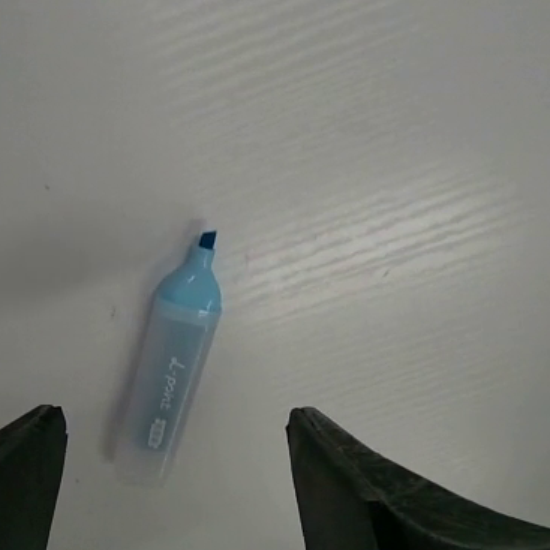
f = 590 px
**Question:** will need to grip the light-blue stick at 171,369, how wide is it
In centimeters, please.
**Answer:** About 2.4 cm.

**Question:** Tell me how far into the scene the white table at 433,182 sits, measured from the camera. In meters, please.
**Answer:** Maybe 0.200 m.

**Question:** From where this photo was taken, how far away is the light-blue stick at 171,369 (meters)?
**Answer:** Approximately 0.206 m.

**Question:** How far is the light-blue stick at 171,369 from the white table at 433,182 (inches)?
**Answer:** 4.4 in

